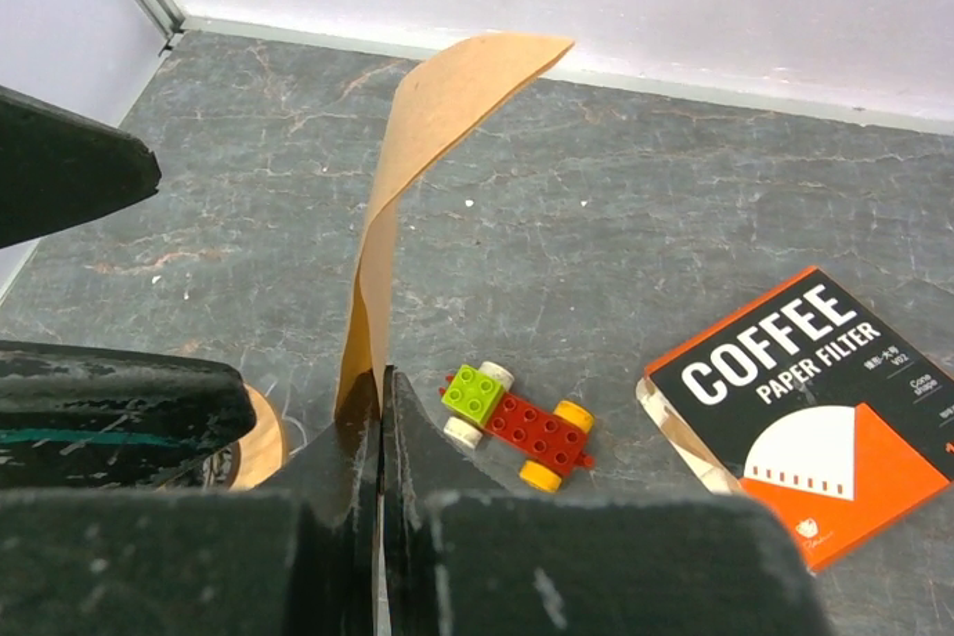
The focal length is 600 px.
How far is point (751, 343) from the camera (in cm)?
36.6
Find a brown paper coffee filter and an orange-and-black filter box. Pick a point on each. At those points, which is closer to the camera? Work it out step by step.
Brown paper coffee filter: pixel (459, 83), depth ~ 9.8 cm
Orange-and-black filter box: pixel (801, 401), depth ~ 34.5 cm
Comparison: 9.8 < 34.5
Closer: brown paper coffee filter
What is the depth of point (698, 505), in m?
0.033
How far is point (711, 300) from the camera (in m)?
0.440
